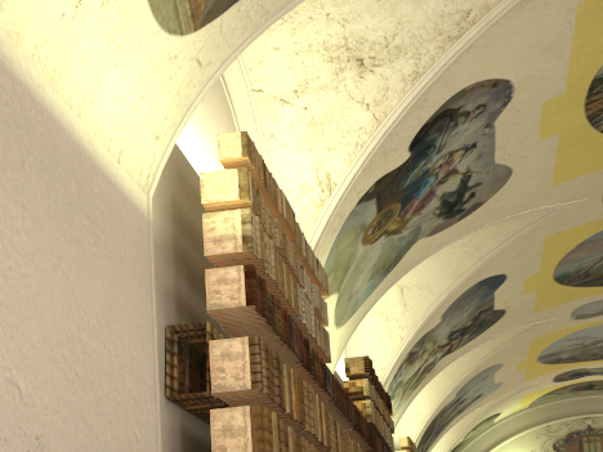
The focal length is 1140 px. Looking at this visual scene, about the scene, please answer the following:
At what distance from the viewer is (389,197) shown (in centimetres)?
1313

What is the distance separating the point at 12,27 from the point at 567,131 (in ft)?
34.2

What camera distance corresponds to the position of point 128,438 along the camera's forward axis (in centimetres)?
636

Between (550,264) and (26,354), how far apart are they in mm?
16496

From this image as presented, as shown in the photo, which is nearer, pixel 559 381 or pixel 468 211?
pixel 468 211

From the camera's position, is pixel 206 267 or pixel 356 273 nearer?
pixel 206 267

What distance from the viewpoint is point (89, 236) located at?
6.17 meters

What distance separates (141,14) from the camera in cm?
669

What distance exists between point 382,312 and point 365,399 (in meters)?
3.47

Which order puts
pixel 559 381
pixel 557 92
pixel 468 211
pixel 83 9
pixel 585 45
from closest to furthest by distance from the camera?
pixel 83 9
pixel 585 45
pixel 557 92
pixel 468 211
pixel 559 381

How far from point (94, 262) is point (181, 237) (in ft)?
7.80

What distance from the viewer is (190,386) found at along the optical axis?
26.8ft

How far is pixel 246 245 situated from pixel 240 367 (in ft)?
2.75

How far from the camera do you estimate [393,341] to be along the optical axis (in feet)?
62.8

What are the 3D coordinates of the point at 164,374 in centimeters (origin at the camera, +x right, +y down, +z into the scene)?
(-91, 98, 762)

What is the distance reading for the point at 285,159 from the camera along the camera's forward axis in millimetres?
11738

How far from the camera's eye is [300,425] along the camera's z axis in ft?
29.7

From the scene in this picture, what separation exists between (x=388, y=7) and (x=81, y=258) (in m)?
5.51

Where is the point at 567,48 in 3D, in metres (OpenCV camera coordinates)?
(2.89, -1.93, 12.37)

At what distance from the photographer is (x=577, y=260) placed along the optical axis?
20856 millimetres

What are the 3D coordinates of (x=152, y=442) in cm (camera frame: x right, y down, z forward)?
(-89, 129, 682)

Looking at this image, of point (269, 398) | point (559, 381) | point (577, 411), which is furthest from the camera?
point (577, 411)

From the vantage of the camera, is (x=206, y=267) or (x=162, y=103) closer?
(x=162, y=103)
